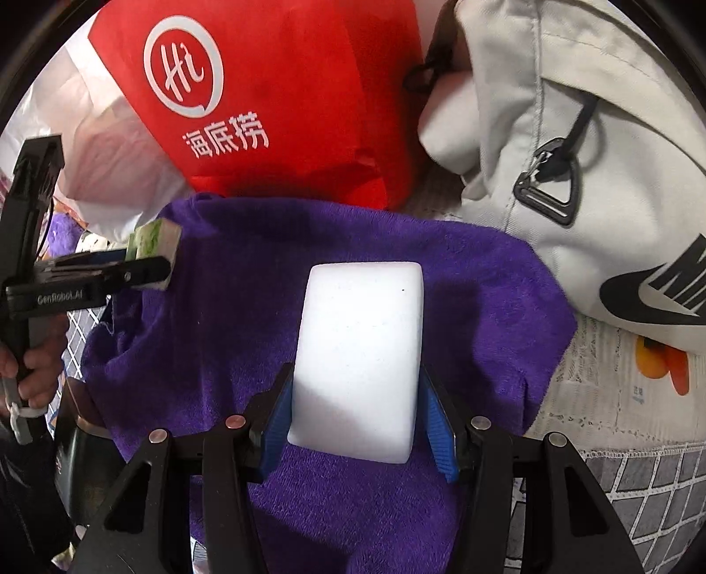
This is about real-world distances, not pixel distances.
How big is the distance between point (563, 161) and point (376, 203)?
0.115m

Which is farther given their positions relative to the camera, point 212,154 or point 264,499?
point 212,154

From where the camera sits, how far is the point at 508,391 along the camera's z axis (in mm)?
99

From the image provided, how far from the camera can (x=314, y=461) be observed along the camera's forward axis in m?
0.126

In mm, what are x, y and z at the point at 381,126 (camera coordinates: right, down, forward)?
(12, -94, 125)

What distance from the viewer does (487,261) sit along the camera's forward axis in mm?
125

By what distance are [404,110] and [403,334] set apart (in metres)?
0.131

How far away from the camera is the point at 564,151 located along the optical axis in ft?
0.259

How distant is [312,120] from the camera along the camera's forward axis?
120 mm

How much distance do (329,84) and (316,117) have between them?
0.072ft

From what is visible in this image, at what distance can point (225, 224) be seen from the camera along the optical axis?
0.205 m

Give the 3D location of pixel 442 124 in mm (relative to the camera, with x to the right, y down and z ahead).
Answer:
(46, -97, 122)

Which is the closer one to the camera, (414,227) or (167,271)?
(414,227)

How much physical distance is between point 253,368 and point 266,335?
23mm

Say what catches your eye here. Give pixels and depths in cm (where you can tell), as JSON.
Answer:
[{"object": "grey Nike bag", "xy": [595, 154]}, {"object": "white sponge", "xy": [357, 366], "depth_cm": 10.2}]

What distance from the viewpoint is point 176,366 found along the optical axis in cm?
16.9

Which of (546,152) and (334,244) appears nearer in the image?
(546,152)

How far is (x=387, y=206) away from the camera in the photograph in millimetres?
167
